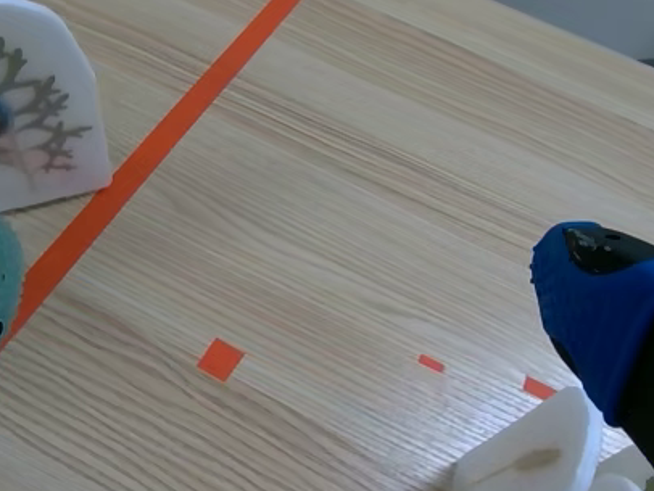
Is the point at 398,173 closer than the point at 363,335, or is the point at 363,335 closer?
the point at 363,335

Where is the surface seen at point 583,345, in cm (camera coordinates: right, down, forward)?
(4.2, 1.6, 10.3)

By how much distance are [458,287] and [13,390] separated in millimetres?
260

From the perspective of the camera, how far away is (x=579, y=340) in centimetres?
10.5

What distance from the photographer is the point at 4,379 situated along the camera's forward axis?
33.6cm

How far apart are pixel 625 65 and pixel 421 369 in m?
0.33

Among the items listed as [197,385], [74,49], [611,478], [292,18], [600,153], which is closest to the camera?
[611,478]

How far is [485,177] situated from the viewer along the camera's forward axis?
0.44 meters

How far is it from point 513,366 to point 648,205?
17.4 centimetres

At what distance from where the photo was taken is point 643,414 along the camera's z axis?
9.3 centimetres

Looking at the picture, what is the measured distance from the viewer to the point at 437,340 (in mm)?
378

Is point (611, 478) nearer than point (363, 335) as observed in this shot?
Yes

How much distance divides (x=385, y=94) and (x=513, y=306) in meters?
0.18

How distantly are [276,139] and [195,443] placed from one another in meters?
0.21

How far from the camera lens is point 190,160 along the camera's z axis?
419 mm

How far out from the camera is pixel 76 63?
317 millimetres

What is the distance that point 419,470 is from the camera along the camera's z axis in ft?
1.11

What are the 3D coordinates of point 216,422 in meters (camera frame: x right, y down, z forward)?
(-0.059, 0.094, 0.339)

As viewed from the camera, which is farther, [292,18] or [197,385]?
[292,18]

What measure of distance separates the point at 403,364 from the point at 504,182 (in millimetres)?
158

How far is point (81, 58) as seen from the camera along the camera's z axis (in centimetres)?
31.7

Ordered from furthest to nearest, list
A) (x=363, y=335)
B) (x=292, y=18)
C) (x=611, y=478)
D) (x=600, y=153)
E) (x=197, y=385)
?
(x=292, y=18) → (x=600, y=153) → (x=363, y=335) → (x=197, y=385) → (x=611, y=478)

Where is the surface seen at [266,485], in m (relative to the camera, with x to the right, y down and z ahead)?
(-0.031, 0.123, 0.327)
